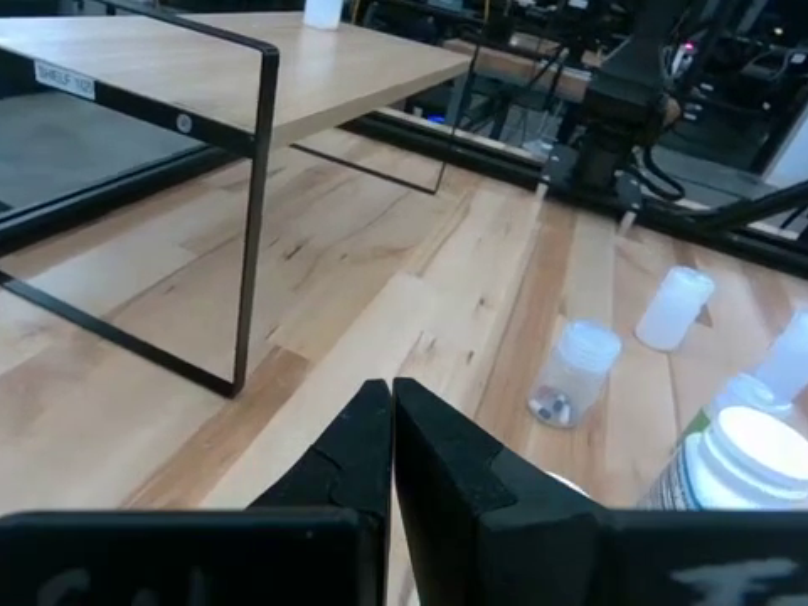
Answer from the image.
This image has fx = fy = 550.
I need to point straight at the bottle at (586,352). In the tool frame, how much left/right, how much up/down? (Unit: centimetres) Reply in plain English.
Go 12.9 cm to the right and 7.2 cm down.
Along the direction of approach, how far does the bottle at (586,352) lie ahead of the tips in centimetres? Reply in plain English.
Still 18.4 cm.
